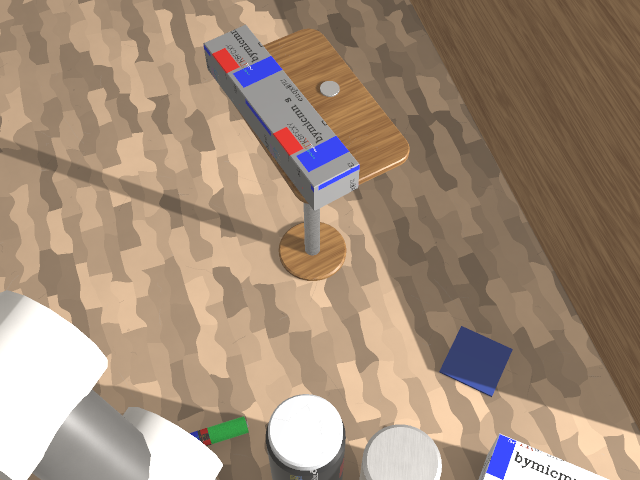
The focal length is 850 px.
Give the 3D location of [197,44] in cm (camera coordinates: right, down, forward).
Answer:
(-17.5, -27.9, 120.9)

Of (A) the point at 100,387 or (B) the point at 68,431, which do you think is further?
(A) the point at 100,387

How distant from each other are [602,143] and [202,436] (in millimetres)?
726

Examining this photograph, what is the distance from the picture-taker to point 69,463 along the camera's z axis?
654 mm

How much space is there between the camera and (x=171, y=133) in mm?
1125

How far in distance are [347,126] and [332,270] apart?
0.856ft

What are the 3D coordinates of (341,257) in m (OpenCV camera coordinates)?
(0.026, 0.021, 1.017)

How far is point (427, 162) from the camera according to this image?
43.33 inches

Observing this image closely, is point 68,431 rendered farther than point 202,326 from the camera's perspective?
No

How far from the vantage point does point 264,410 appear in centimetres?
92.6

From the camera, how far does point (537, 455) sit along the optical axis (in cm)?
82.9

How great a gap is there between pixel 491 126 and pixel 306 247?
73.4 centimetres

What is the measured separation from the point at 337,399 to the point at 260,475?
4.61 inches

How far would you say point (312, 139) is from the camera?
2.412 feet

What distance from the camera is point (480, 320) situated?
3.224 feet

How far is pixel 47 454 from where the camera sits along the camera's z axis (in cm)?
64.2

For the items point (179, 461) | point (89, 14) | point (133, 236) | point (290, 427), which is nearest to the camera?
point (179, 461)
